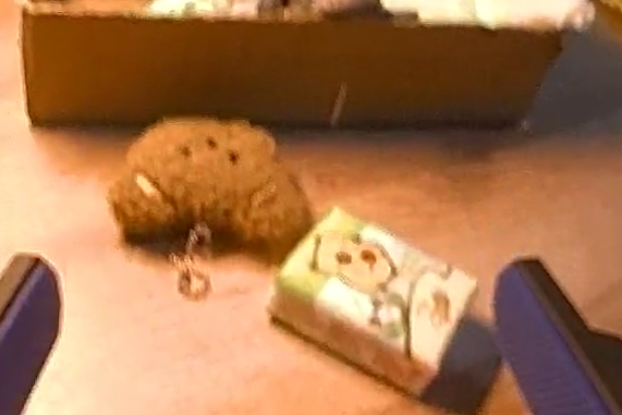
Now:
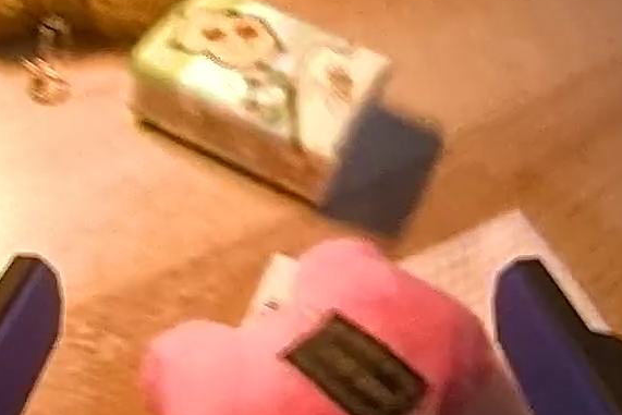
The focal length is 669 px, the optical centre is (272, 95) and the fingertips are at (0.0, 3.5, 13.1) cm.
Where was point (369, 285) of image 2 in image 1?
out of view
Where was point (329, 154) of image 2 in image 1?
[432, 360]
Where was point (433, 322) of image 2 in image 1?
out of view
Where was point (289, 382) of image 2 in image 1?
out of view
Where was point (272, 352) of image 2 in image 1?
out of view
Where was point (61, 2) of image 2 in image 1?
[208, 213]
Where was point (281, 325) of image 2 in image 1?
out of view
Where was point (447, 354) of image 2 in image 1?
out of view
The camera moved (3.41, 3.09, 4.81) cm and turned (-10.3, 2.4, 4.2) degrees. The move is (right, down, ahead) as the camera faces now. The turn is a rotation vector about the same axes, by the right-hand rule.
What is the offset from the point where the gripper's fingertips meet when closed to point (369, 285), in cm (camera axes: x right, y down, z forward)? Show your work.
Match in image 1: out of view, so can't triangulate
Depth ≈ 13.4 cm
Right of the camera ≈ 2.0 cm
Down from the camera ≈ 4.0 cm
From the fingertips = (right, down, depth) - fingertips = (2.0, 4.0, 13.4) - (0.0, 3.5, 13.1) = (2.0, 0.5, 0.3) cm
Between the fingers? maybe
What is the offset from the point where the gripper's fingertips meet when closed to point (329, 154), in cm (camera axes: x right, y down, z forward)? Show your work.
Match in image 1: (432, 360)
Lens distortion: too large to triangulate
Depth ≈ 16.8 cm
Right of the camera = (x - centre x) × depth / focal length = (329 - 272) × 16.8 / 669 = 1.4 cm
Down from the camera = (y - centre y) × depth / focal length = (154 - 95) × 16.8 / 669 = 1.5 cm
From the fingertips = (right, down, depth) - fingertips = (1.4, 1.5, 16.8) - (0.0, 3.5, 13.1) = (1.4, -2.0, 3.7) cm
Between the fingers? no
